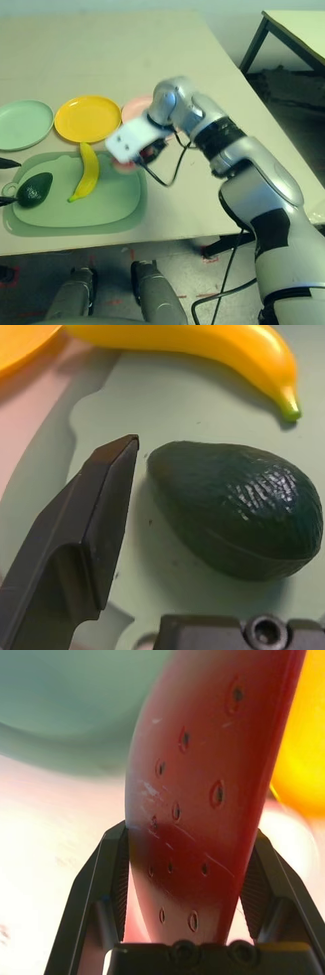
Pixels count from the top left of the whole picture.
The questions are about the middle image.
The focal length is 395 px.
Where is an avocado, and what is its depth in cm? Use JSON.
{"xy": [236, 507], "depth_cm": 16.3}
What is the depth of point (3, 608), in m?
0.07
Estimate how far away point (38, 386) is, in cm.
26.8
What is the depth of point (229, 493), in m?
0.17
